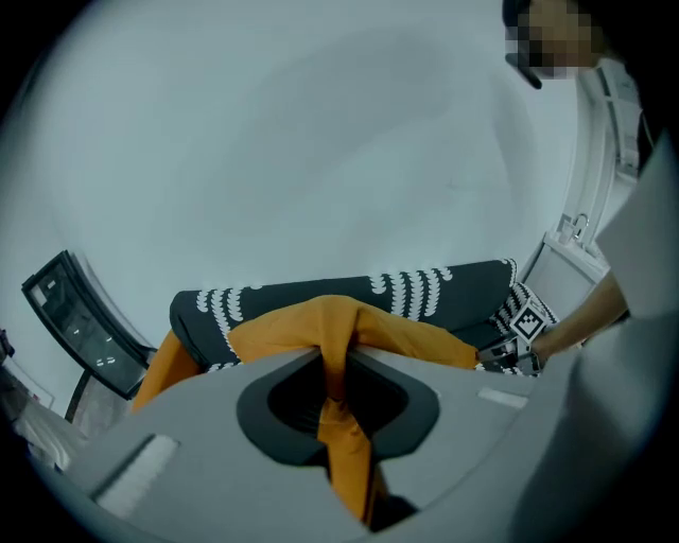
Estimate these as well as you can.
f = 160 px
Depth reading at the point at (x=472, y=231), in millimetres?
From the lens, the point at (x=472, y=231) is about 479 mm away.
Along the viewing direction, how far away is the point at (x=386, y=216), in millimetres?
The point at (x=386, y=216) lies at roughly 424 mm from the camera.
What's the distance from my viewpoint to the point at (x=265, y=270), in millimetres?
The photo places the point at (x=265, y=270) at a depth of 465 mm.
